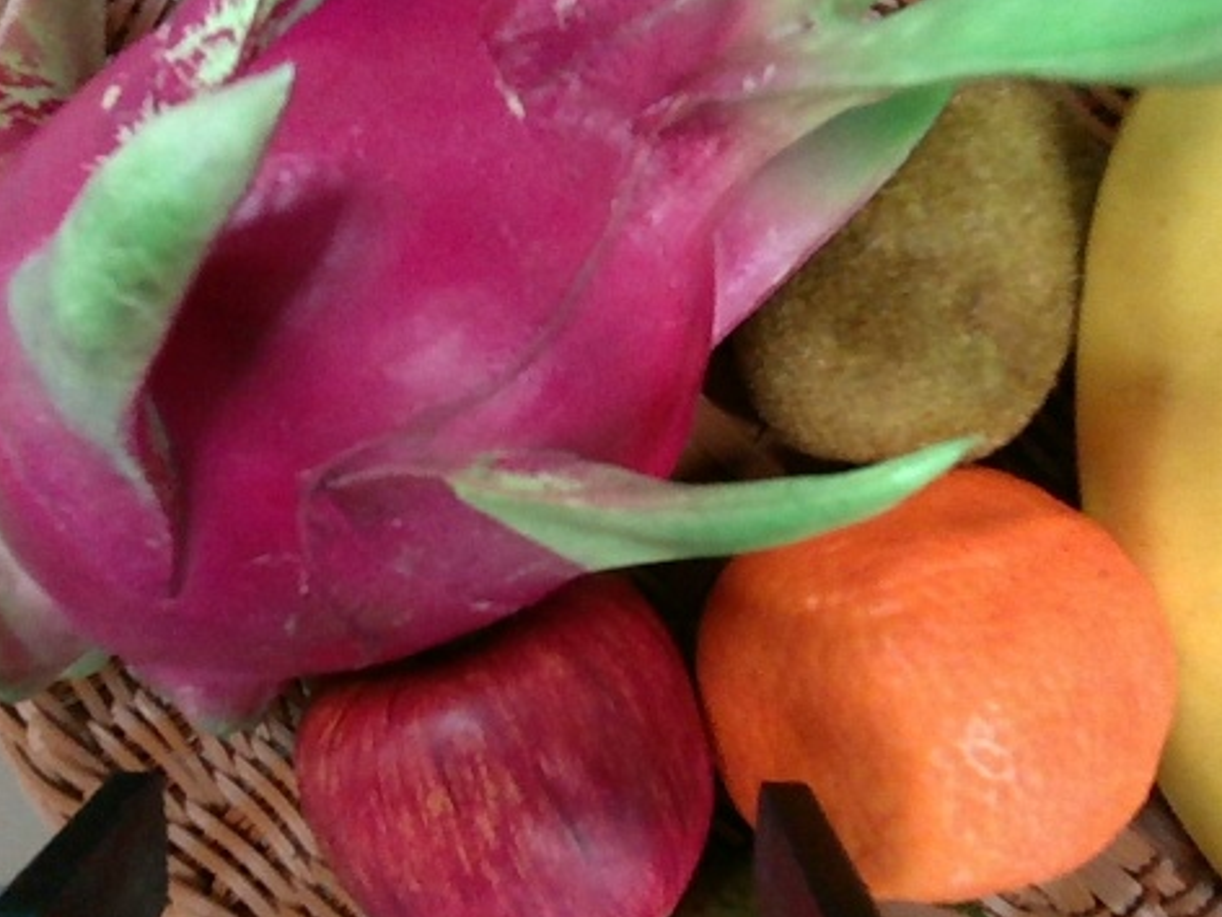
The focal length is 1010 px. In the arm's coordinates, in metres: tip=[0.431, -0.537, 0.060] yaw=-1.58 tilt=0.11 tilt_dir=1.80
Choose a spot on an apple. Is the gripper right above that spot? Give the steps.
Apple: pixel (513, 781)
Where the gripper would land: (463, 838)
Offset right in the picture ≈ 0.011 m
Offset up in the picture ≈ 0.017 m
Picture right, in the arm's axes = (cos(yaw), sin(yaw)) = (cos(-1.58), sin(-1.58)) = (-0.009, -1.000)
Picture up, in the arm's axes = (-sin(yaw), cos(yaw)) = (1.000, -0.009)
Move = offset right × picture right + offset up × picture up = 0.011 × (-0.009, -1.000) + 0.017 × (1.000, -0.009) = (0.017, -0.011) m
New position = tip + move = (0.431, -0.537) + (0.017, -0.011) = (0.448, -0.548) m
Distance to move = √(0.017² + (-0.011)²) = 0.02025 m
Lined up (within 0.02 m)? 0.02025 ≥ 0.02, so no
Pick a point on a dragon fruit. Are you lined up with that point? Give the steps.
Dragon fruit: pixel (340, 322)
Where the gripper would land: (463, 838)
Offset right in the picture ≈ -0.002 m
Offset up in the picture ≈ 0.083 m
Picture right, in the arm's axes = (cos(yaw), sin(yaw)) = (cos(-1.58), sin(-1.58)) = (-0.009, -1.000)
Picture up, in the arm's axes = (-sin(yaw), cos(yaw)) = (1.000, -0.009)
Move = offset right × picture right + offset up × picture up = -0.002 × (-0.009, -1.000) + 0.083 × (1.000, -0.009) = (0.083, 0.001) m
New position = tip + move = (0.431, -0.537) + (0.083, 0.001) = (0.514, -0.536) m
Distance to move = √(0.083² + 0.001²) = 0.083 m
Lined up (within 0.02 m)? 0.083 ≥ 0.02, so no
